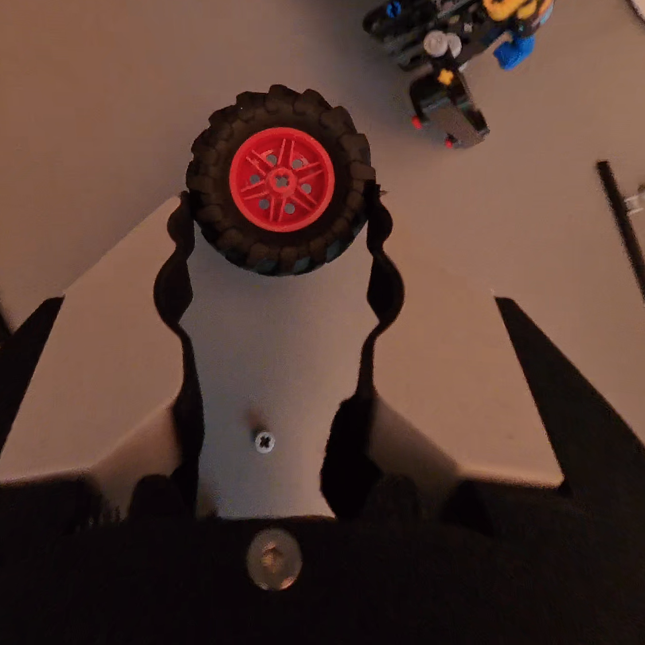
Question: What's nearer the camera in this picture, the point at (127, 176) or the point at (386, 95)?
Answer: The nearer one is the point at (127, 176).

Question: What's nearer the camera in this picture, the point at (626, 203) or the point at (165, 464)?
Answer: The nearer one is the point at (165, 464).

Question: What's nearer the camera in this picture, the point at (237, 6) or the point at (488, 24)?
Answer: The nearer one is the point at (488, 24).

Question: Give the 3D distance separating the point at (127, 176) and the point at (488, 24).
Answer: Somewhere around 15.0 cm.

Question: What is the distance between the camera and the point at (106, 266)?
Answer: 9.4 cm, roughly.

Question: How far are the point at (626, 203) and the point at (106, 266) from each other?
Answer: Somewhere around 24.3 cm.

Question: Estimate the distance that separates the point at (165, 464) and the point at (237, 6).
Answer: Looks like 21.0 cm.

